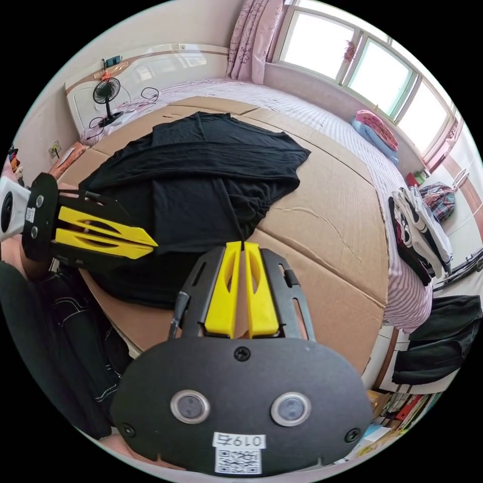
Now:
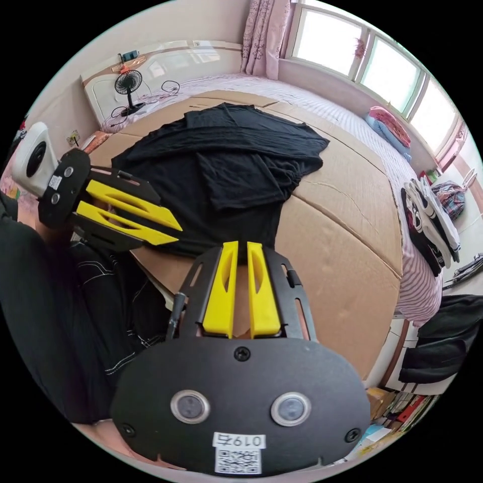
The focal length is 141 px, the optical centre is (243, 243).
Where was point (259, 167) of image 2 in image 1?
[219, 197]
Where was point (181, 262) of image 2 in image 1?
[137, 312]
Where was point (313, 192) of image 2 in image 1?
[284, 222]
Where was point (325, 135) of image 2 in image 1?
[306, 145]
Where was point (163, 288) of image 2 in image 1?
[125, 337]
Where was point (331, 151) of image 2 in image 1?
[311, 164]
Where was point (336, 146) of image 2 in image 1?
[318, 156]
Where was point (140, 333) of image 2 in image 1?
[115, 368]
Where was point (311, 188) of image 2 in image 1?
[282, 217]
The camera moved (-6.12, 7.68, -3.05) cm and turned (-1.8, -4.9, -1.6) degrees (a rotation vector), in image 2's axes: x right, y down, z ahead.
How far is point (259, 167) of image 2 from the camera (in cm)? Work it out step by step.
Match in image 1: (219, 197)
Lens distortion: too large to triangulate
Depth ≈ 31.0 cm
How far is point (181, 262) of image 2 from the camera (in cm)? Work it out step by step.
Match in image 1: (137, 312)
Lens distortion: too large to triangulate
Depth ≈ 23.8 cm
